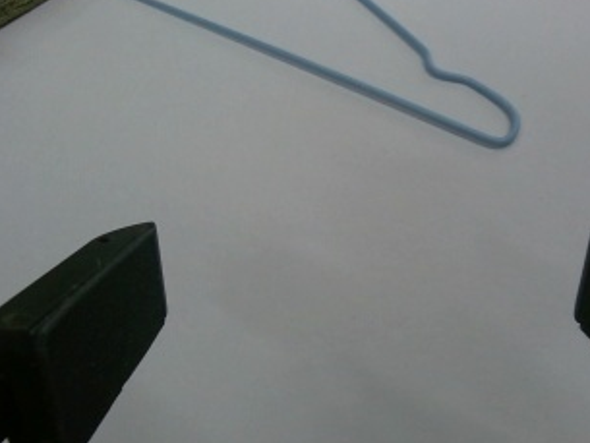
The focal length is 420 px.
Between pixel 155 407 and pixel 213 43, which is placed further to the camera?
pixel 213 43

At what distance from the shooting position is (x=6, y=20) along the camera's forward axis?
1.270ft

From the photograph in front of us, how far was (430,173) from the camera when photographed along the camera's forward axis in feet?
0.715

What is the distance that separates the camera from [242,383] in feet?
0.584

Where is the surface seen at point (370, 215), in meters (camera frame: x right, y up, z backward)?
(0.039, 0.003, -0.211)

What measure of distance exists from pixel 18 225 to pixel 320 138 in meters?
0.181

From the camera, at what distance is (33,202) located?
10.26 inches

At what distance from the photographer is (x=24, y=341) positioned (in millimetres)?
58

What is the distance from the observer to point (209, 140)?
26.3 centimetres

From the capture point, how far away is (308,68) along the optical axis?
0.284m

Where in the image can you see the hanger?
(306, 62)

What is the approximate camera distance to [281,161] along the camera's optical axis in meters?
0.243

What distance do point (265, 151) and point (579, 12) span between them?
0.230m

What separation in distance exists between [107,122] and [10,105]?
0.289ft

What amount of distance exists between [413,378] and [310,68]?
0.208m

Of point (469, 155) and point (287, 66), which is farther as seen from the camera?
point (287, 66)

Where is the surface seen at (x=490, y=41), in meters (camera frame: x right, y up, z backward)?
(0.129, 0.119, -0.266)
